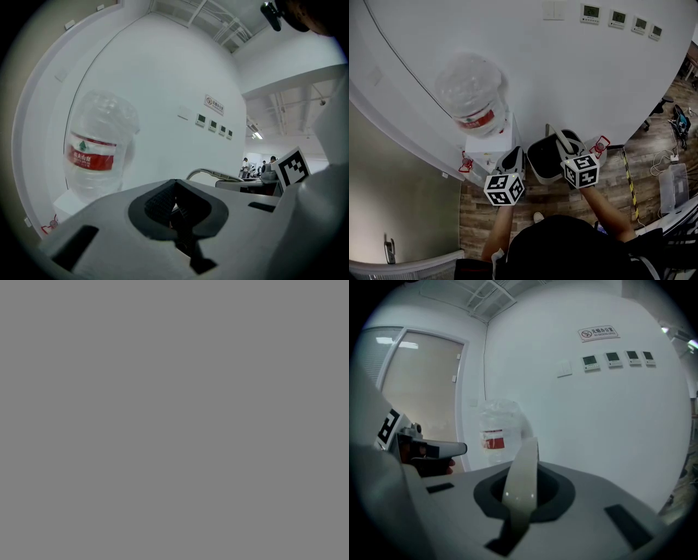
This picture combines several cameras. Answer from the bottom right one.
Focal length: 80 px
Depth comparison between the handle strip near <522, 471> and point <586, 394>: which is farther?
Point <586, 394>.

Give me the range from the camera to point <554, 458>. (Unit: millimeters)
453 mm.

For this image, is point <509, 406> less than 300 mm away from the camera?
No.

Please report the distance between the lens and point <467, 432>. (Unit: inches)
34.1 in.

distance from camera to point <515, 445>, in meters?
0.447 m.

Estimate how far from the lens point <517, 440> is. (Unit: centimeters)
46.9 cm.

